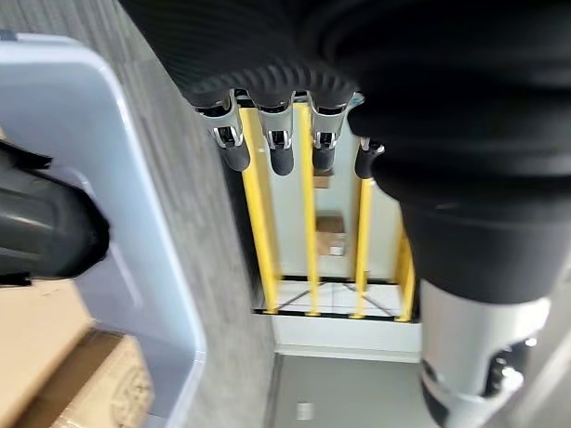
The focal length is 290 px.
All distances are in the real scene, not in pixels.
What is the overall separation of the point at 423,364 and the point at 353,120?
2.61 inches

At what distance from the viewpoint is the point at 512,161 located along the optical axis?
0.155ft

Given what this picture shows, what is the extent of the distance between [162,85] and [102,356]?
2.951 feet

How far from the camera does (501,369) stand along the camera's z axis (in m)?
0.061

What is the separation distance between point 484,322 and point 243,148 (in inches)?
5.71

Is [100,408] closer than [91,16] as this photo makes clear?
Yes

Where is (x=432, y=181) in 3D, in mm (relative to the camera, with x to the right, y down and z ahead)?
(28, -6, 55)

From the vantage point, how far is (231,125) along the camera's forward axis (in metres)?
0.147

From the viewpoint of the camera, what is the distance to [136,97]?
0.878 m

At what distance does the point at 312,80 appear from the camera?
0.086 meters

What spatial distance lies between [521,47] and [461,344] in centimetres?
5.8

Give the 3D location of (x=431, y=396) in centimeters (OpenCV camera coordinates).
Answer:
(4.0, 5.0, 7.5)

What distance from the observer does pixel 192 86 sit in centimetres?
9.2

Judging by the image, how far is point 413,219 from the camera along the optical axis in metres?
0.063

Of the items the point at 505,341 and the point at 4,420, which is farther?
the point at 4,420

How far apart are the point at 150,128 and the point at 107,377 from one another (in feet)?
2.623

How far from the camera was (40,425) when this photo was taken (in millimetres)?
247

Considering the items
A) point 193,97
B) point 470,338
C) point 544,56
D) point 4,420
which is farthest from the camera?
point 4,420

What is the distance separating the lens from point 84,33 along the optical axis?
2.344 feet

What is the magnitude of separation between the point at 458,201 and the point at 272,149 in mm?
141

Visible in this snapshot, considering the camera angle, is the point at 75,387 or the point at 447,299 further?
the point at 75,387

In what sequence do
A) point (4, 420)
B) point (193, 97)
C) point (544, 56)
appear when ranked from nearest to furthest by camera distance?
point (544, 56) < point (193, 97) < point (4, 420)

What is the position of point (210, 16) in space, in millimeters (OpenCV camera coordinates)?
(-16, -41, 65)
